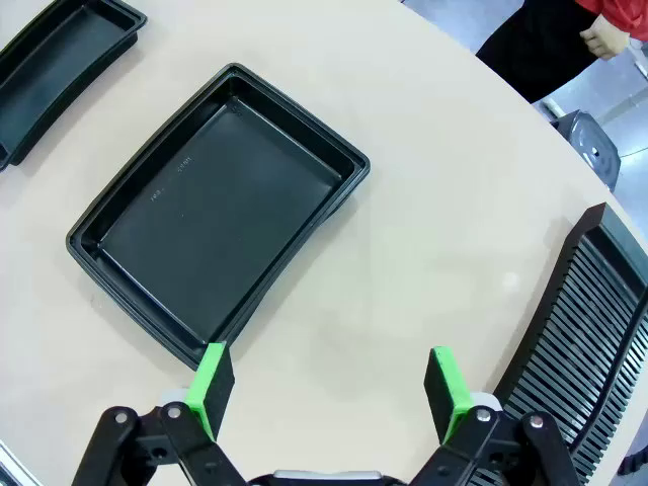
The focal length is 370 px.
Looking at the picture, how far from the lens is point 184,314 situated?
0.25m

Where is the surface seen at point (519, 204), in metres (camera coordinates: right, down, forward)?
(0.186, -0.046, 0.304)

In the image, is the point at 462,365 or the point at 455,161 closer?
the point at 462,365

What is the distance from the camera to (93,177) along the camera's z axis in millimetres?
251

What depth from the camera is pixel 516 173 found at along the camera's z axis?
0.31 m

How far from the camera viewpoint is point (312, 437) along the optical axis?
9.74 inches

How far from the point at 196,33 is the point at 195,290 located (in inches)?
9.32

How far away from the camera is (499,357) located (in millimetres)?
279

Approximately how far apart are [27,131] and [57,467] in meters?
0.29

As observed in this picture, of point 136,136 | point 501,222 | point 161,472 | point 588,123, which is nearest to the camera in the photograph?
point 161,472

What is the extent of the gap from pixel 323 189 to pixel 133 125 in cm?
17.1

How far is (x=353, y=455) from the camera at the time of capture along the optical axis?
0.25 metres

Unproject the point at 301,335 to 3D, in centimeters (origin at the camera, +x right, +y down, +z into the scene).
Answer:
(-1.6, 6.0, 25.8)

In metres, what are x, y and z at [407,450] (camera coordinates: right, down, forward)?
(0.068, 0.159, 0.256)

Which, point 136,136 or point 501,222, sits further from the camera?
point 501,222

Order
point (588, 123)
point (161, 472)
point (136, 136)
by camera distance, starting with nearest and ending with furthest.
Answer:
point (161, 472) < point (136, 136) < point (588, 123)

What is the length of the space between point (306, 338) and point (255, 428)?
0.08 m

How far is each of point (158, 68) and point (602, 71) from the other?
257.3cm

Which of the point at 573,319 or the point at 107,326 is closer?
the point at 107,326

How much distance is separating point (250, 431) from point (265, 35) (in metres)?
0.34

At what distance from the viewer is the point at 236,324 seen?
22.4 centimetres

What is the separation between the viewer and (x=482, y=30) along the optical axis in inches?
57.12

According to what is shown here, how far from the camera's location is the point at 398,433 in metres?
0.26
